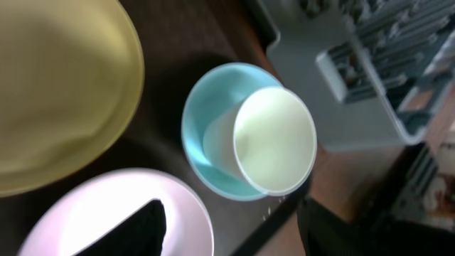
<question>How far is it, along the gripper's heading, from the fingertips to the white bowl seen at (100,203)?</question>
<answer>The white bowl seen at (100,203): 2.3 inches.</answer>
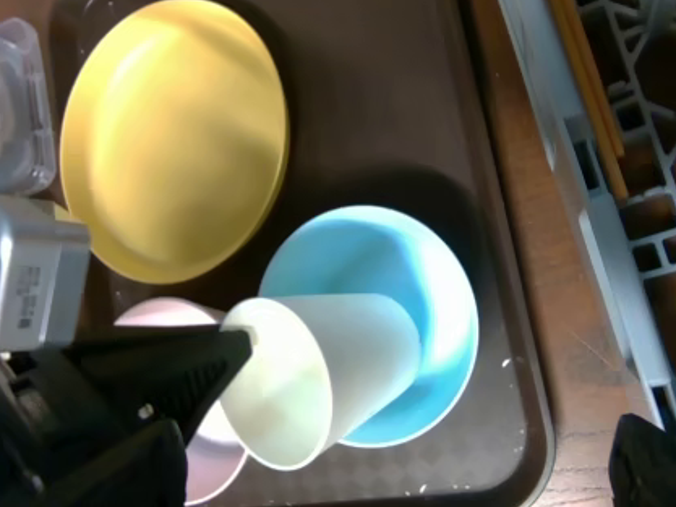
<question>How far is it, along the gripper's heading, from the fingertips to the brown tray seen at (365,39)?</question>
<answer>The brown tray seen at (365,39): 10.6 inches.</answer>
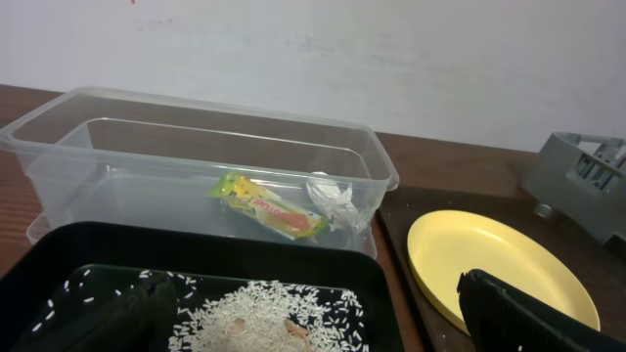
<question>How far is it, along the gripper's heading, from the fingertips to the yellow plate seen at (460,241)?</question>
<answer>The yellow plate seen at (460,241): 9.4 inches.</answer>
